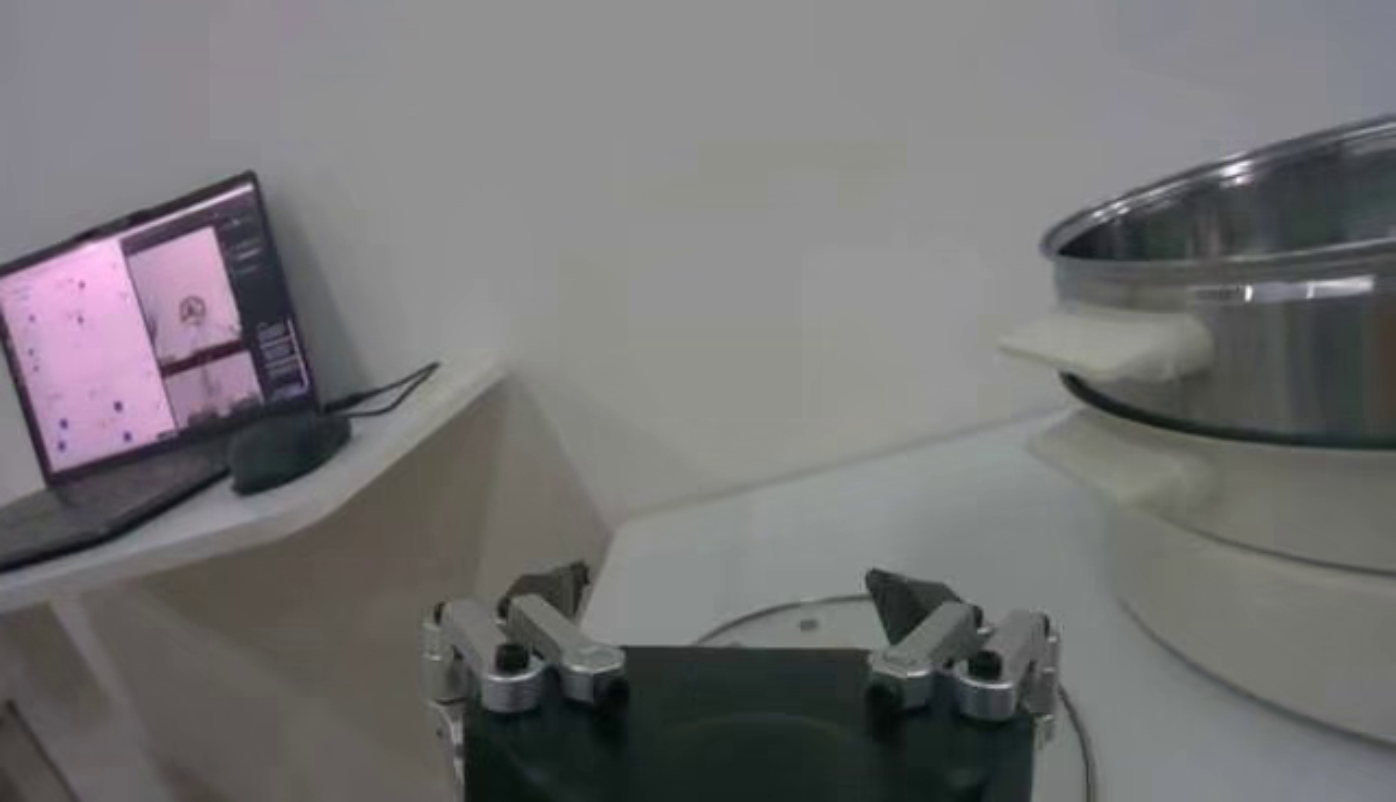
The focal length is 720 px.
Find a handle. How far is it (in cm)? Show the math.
Location: (1102, 343)
Opposite edges: (1011, 335), (1211, 355)
Apparent size = √((1211 - 1011)² + (355 - 335)²) = 201 px
True size ≈ 8.6 cm
Distance from the camera = focal length · true size / apparent size = 720 · 8.6 / 201 = 30.8 cm
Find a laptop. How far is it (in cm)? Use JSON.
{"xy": [147, 319], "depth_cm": 75.0}
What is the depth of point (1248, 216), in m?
0.433
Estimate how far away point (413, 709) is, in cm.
89.6
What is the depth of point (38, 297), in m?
0.774
